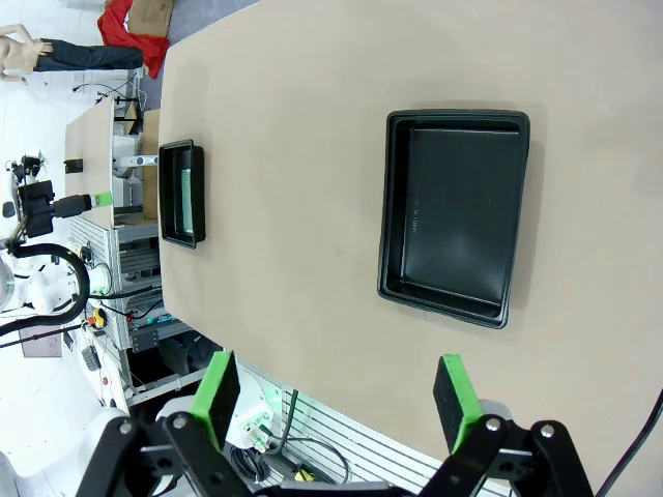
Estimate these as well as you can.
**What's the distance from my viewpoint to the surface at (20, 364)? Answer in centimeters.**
199.8 cm

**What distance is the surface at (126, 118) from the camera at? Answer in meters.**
2.703 m

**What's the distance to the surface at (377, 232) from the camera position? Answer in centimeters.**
40.9 cm

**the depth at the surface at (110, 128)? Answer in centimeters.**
133.1 cm

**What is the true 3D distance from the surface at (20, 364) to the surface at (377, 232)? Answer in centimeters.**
300.9 cm

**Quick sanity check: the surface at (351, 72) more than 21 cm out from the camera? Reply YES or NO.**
YES

